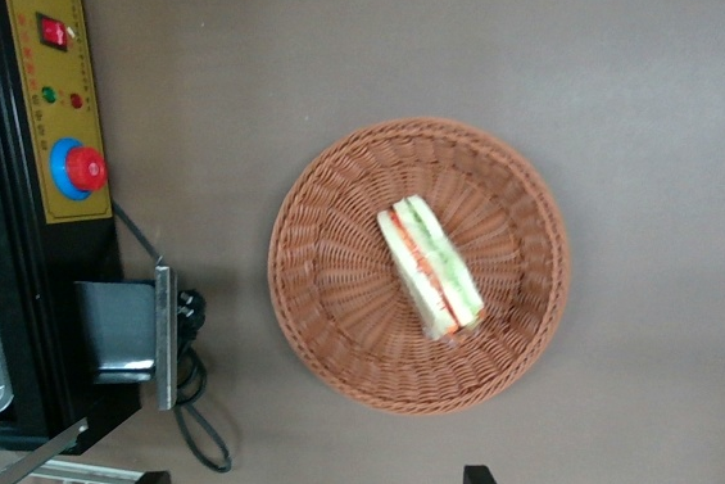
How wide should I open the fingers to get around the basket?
11.4 in or so.
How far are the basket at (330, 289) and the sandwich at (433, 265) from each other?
About 5.6 in, straight-line.
